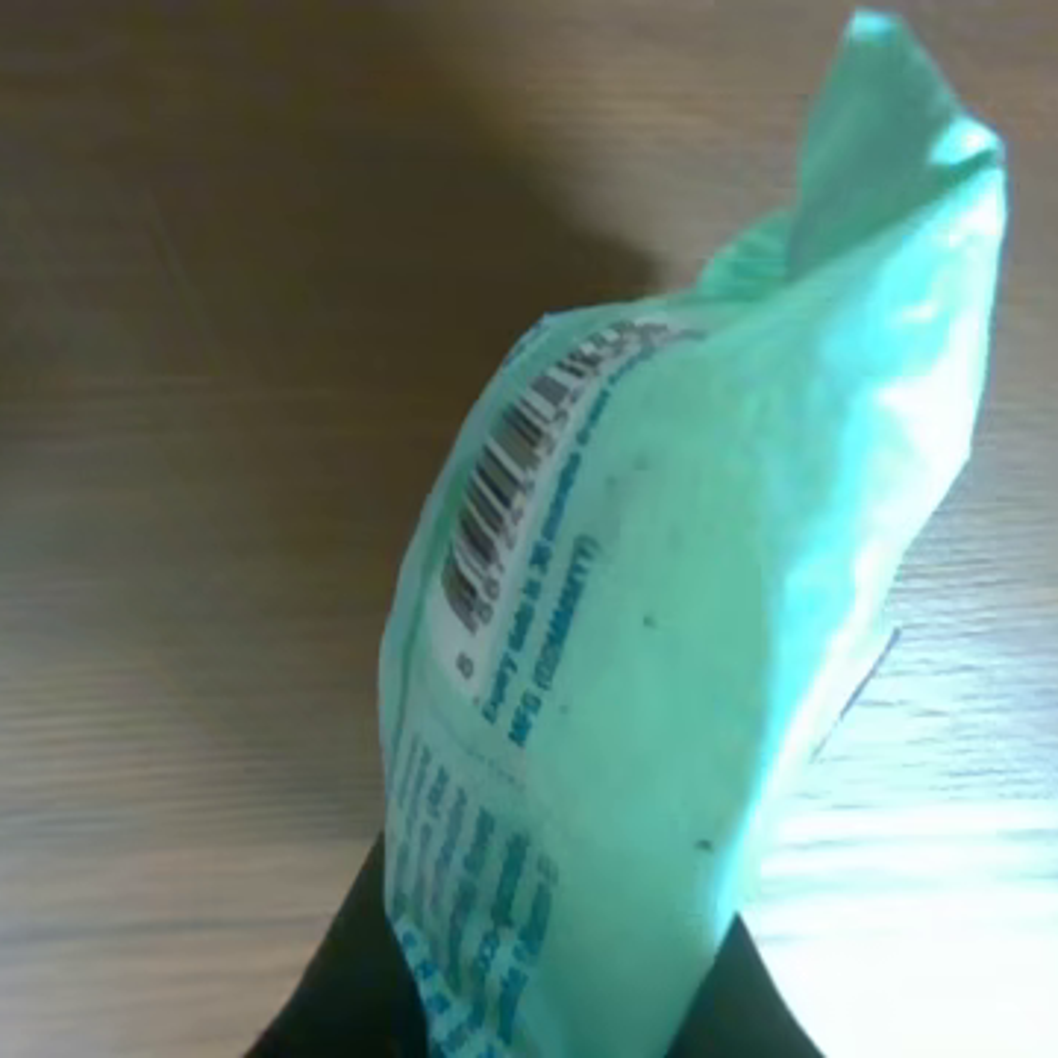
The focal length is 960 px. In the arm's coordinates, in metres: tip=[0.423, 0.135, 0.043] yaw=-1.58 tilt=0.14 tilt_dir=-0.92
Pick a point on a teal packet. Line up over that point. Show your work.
Teal packet: pixel (712, 451)
Going straight down, the gripper lands at: (481, 648)
Offset right in the picture ≈ 0.011 m
Offset up in the picture ≈ 0.048 m
Picture right, in the arm's axes = (cos(yaw), sin(yaw)) = (cos(-1.58), sin(-1.58)) = (-0.009, -1.000)
Picture up, in the arm's axes = (-sin(yaw), cos(yaw)) = (1.000, -0.009)
Move = offset right · picture right + offset up · picture up = 0.011 · (-0.009, -1.000) + 0.048 · (1.000, -0.009) = (0.048, -0.011) m
Goal = tip + move = (0.423, 0.135) + (0.048, -0.011) = (0.471, 0.124) m
Distance to move = √(0.048² + (-0.011)²) = 0.049 m
Lined up to begin with (within 0.02 m)? 0.049 ≥ 0.02, so no
